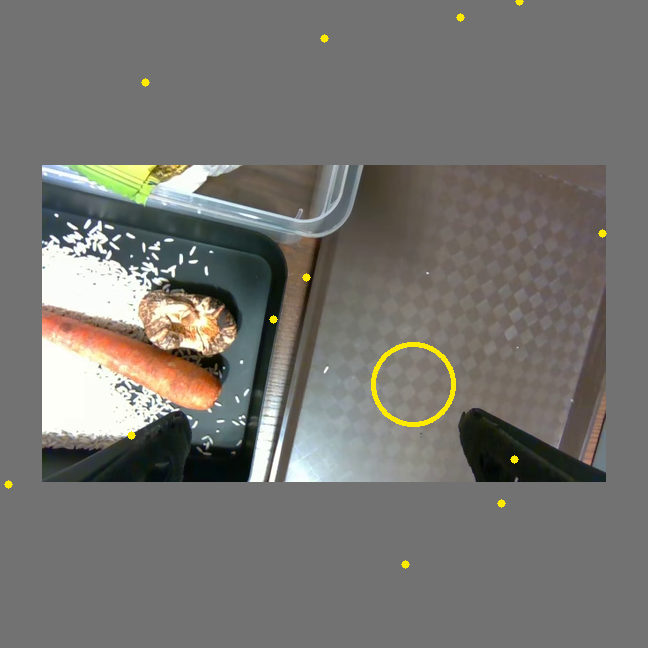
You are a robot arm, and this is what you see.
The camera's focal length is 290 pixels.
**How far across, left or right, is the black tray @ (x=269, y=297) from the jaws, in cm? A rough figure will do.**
It comes to 4 cm left.

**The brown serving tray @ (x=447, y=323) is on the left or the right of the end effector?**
The answer is right.

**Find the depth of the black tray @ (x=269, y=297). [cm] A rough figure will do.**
I'd say 22 cm.

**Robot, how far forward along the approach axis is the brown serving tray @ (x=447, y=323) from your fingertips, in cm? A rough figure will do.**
Still 16 cm.

